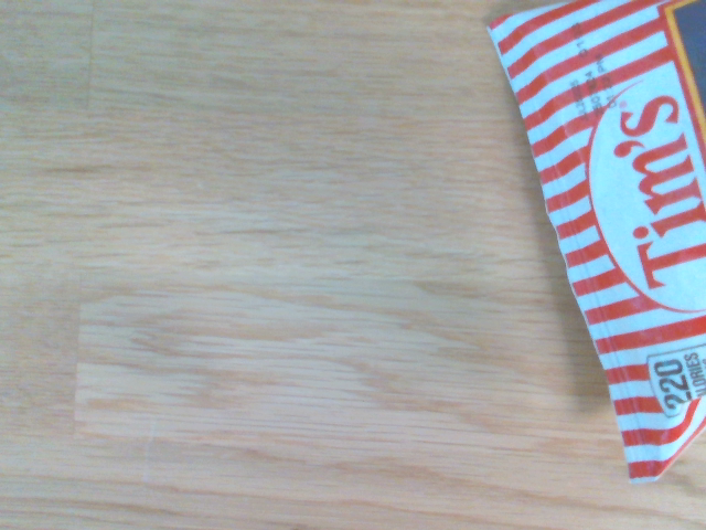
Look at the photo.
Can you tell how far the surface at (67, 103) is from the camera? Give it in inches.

From the viewpoint of this photo, the surface at (67, 103) is 8.2 inches away.

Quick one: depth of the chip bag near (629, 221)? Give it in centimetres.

The chip bag near (629, 221) is at a depth of 17.8 centimetres.

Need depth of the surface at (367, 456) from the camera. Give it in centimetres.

The surface at (367, 456) appears at a camera distance of 20.1 centimetres.

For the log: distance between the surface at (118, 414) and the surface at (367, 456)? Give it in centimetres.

The surface at (118, 414) and the surface at (367, 456) sit about 7.7 centimetres from each other.

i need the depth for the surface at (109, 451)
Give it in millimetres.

The distance between the lens and the surface at (109, 451) is 204 millimetres.

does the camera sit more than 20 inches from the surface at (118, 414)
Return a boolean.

false

